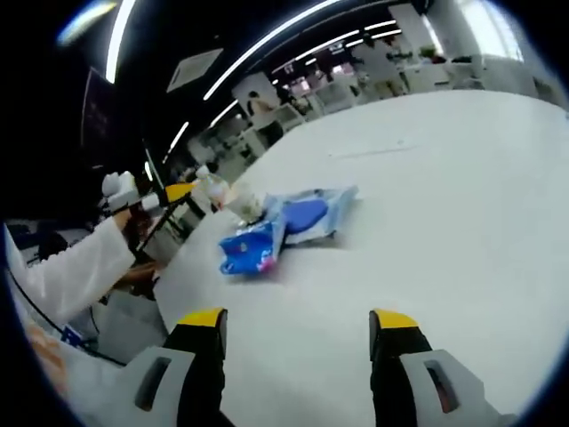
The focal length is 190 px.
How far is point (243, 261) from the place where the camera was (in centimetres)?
30.7

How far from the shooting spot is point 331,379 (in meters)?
0.13

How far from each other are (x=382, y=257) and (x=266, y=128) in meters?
3.35

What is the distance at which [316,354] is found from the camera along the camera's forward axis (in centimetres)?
16.3

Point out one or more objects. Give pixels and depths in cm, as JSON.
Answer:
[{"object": "blue packets", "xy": [280, 225], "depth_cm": 29.8}]

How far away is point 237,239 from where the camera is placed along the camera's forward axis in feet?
1.06

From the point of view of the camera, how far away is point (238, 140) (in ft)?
14.16

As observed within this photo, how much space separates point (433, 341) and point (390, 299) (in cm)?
6.8

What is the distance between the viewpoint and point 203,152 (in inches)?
173.06

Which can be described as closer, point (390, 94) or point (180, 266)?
point (180, 266)

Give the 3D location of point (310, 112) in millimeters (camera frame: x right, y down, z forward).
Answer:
(282, -1832, 2762)

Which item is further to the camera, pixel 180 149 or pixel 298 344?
pixel 180 149

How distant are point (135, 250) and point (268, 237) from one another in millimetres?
272

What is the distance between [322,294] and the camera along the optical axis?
21.7 centimetres

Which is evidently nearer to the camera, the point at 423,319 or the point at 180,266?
the point at 423,319

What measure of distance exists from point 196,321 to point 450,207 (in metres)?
0.30

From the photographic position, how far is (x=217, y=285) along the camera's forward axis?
342 mm

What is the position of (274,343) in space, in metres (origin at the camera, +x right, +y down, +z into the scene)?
(-0.024, 0.149, 0.196)
